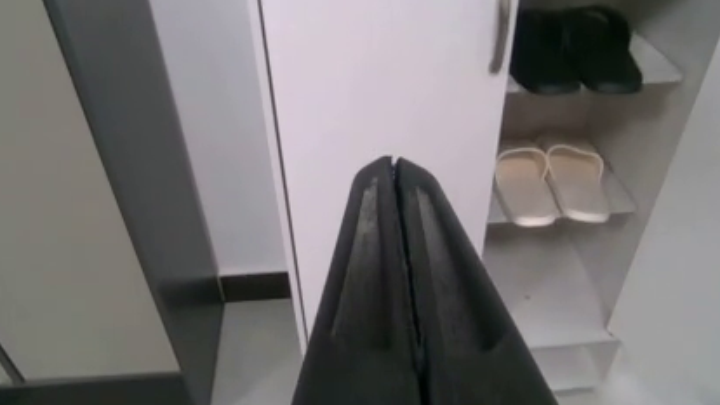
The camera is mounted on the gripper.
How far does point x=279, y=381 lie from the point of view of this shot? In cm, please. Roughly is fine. 114 centimeters.
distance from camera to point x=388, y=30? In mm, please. 617 millimeters.
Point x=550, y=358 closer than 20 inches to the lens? No.
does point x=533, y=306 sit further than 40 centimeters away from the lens Yes.
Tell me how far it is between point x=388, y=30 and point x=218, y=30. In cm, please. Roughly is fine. 41 centimeters.
